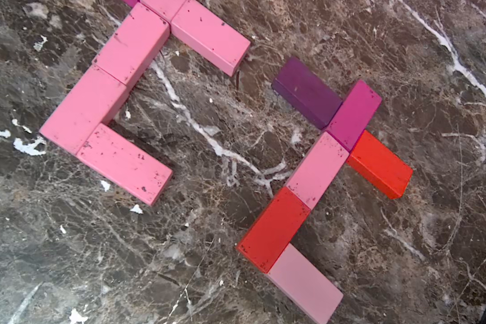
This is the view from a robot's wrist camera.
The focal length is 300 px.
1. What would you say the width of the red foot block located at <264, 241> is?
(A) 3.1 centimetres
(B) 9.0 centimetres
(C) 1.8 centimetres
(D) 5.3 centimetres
(A) 3.1 centimetres
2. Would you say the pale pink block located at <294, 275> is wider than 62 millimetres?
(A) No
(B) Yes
(A) No
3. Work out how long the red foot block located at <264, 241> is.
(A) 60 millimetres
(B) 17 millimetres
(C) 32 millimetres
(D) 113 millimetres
(A) 60 millimetres
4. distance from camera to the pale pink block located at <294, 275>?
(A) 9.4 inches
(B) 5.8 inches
(A) 9.4 inches
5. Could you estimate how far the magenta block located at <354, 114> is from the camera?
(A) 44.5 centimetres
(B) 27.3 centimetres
(B) 27.3 centimetres
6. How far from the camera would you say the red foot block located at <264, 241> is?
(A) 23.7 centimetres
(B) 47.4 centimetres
(A) 23.7 centimetres
